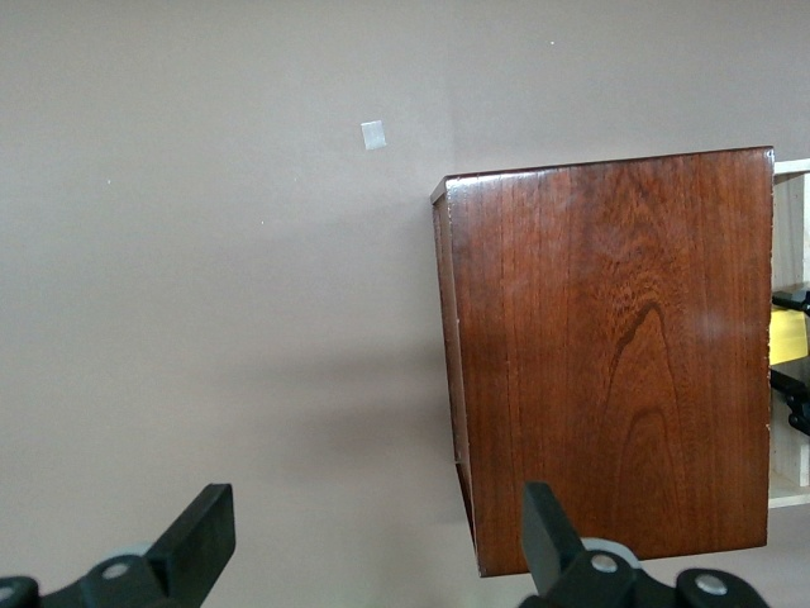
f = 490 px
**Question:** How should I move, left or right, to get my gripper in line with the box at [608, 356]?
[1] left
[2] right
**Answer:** [2]

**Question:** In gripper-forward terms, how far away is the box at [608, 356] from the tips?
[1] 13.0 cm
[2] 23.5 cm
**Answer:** [2]

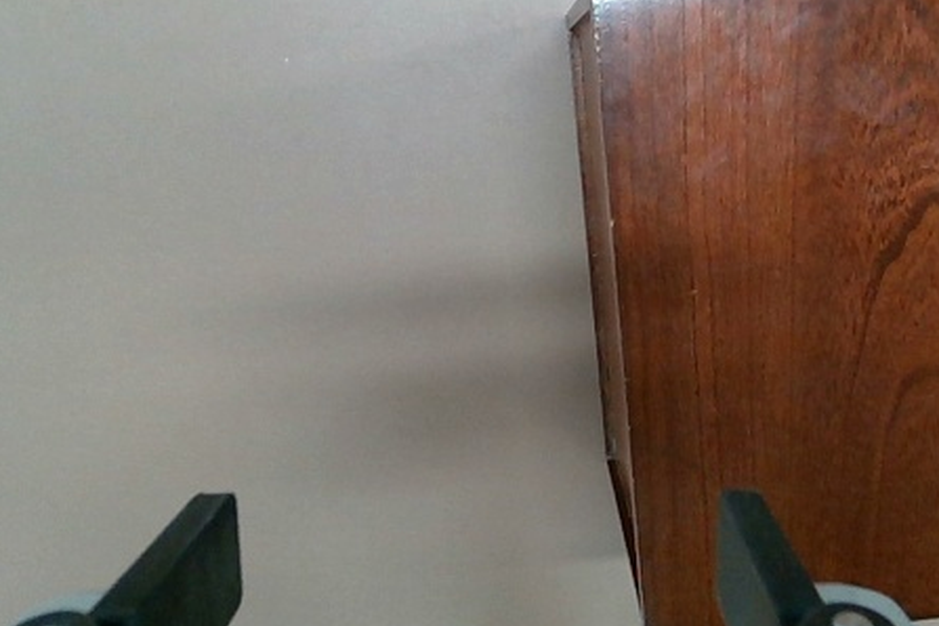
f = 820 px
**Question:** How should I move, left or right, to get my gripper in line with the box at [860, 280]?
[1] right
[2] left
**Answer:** [1]

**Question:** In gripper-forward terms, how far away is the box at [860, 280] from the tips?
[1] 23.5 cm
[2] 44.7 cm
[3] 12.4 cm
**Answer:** [1]

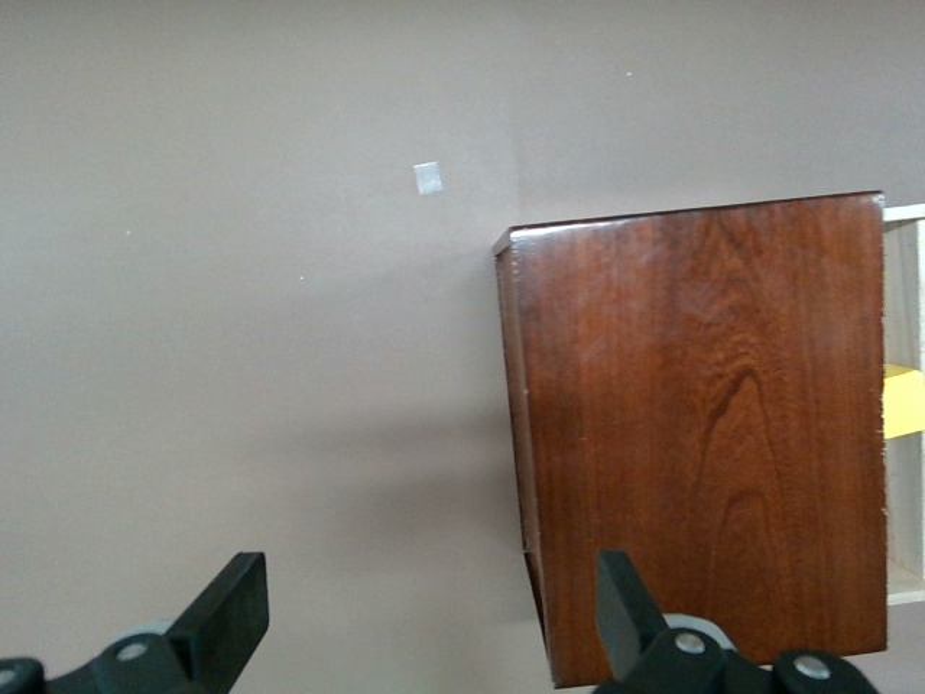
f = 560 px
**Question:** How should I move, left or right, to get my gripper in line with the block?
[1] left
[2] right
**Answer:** [2]

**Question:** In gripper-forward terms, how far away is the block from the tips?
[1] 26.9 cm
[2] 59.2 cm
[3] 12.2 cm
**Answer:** [1]

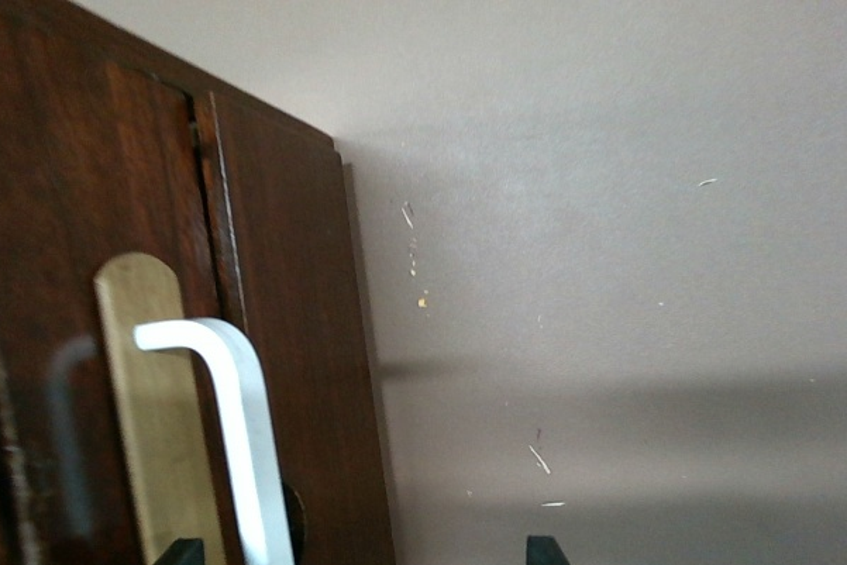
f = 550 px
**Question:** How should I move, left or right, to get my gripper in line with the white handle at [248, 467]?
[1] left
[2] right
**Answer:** [1]

